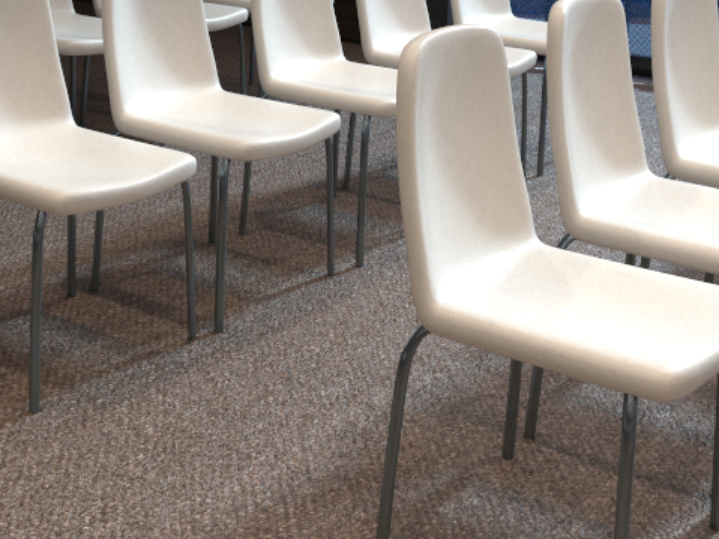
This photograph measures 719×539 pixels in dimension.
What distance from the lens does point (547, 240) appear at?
13.4 feet

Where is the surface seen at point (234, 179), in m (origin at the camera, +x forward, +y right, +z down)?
(4.51, -0.43, -0.31)

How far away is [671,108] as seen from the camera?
322 centimetres

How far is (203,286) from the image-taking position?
3.56 meters

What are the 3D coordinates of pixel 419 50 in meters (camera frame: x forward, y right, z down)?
(2.18, 0.10, -0.36)

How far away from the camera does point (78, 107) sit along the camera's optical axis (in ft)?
17.6

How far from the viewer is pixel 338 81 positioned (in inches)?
156

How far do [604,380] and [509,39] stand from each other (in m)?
2.82

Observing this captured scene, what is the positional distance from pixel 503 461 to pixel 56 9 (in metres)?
2.74

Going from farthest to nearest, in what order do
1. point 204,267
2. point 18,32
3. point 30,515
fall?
point 204,267, point 18,32, point 30,515

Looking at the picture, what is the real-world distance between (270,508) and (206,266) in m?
1.27

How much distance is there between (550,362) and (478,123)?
520mm

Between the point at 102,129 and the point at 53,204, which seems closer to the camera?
the point at 53,204

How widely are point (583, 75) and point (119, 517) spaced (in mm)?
1327

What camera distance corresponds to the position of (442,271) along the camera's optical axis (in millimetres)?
2301

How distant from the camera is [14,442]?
2702 mm

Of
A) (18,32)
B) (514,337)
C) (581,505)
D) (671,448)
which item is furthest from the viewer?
(18,32)

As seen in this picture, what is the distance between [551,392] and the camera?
10.1 ft

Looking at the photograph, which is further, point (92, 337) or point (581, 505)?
point (92, 337)

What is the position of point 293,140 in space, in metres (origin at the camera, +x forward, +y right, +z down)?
(3.27, -0.16, -0.32)

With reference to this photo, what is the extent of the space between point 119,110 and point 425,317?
4.59 feet

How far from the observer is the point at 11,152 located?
3.03m

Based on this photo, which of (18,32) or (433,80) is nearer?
(433,80)
